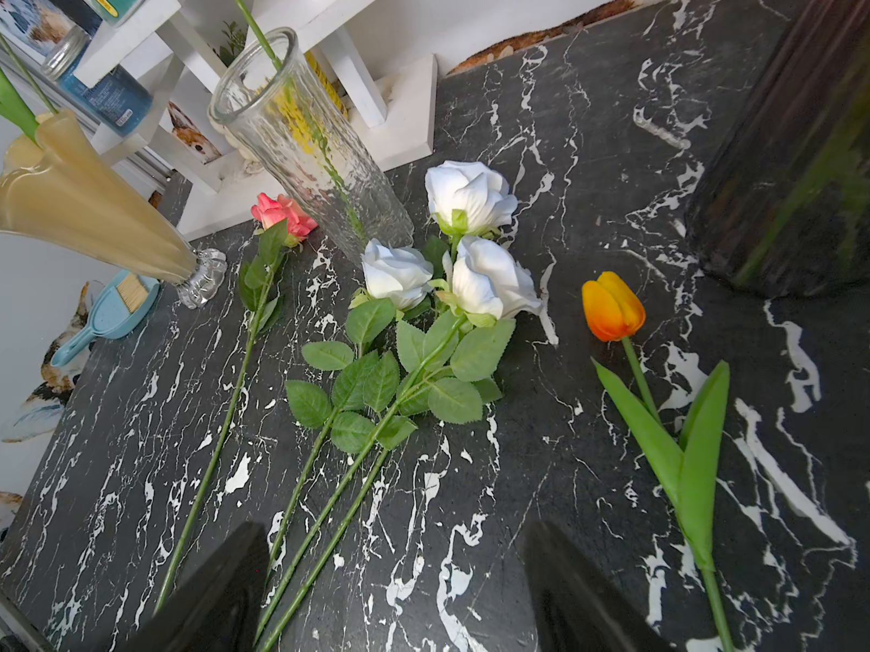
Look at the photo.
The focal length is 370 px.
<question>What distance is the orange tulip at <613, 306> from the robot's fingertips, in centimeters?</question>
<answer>About 21.6 centimeters</answer>
